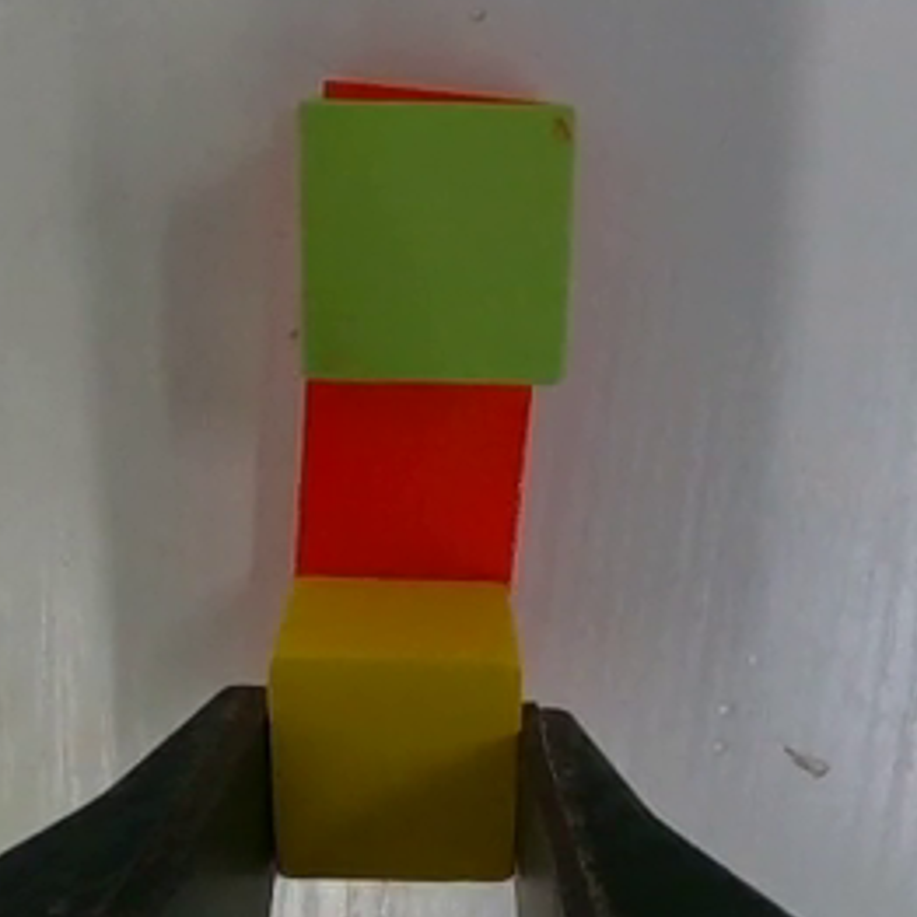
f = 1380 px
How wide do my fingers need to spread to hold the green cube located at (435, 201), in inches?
0.9 in.
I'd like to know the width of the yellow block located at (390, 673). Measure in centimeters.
2.4 cm.
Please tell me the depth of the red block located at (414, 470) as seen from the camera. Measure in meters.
0.152 m.
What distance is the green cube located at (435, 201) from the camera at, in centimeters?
12.0 cm.
